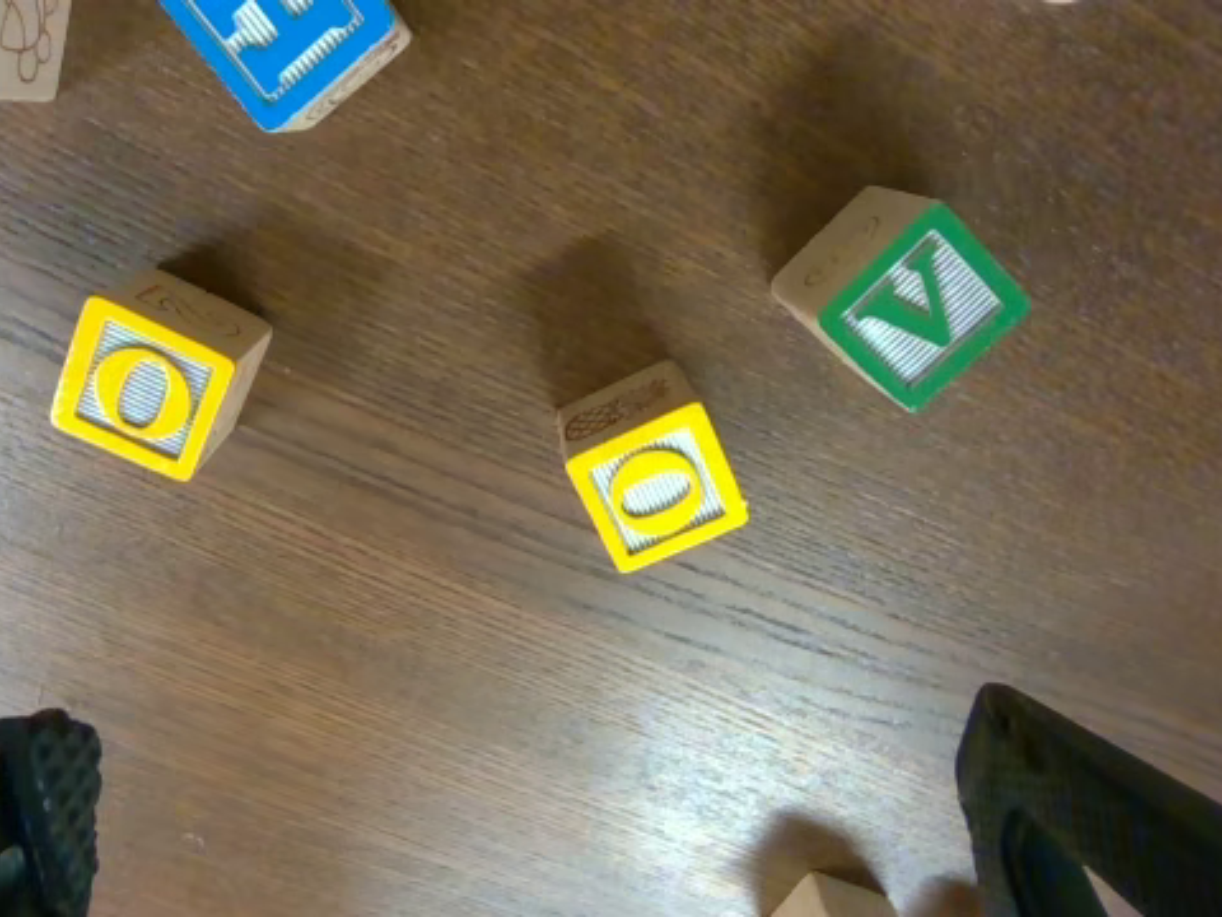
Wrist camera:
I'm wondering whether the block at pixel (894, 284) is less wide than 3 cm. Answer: no
